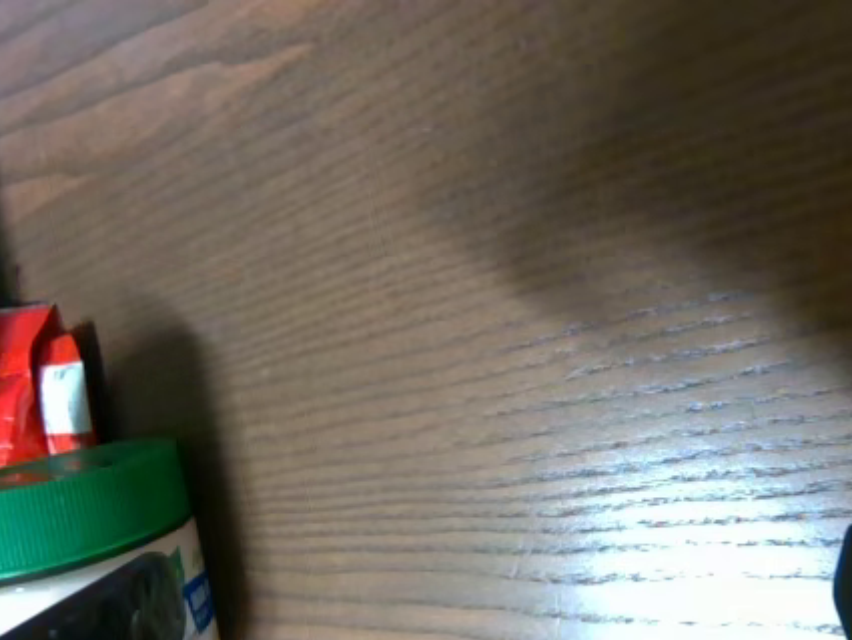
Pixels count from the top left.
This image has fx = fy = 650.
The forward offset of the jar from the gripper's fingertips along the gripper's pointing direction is 0.062 meters.
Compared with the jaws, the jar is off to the left.
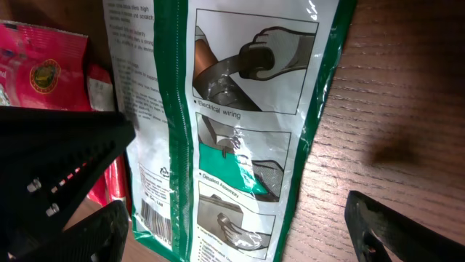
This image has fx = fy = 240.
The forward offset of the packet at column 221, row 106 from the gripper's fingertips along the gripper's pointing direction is 0.043 meters.
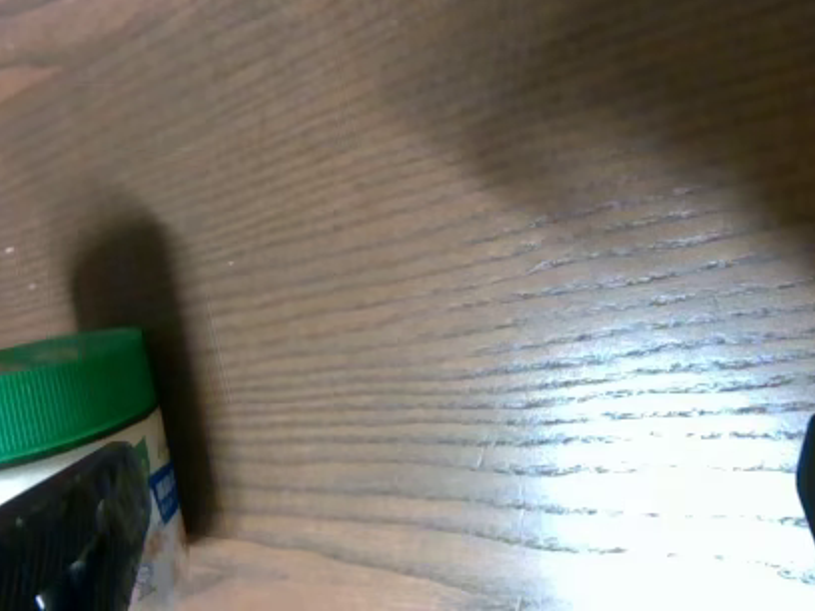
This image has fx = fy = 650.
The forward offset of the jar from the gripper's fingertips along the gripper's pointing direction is 0.063 meters.
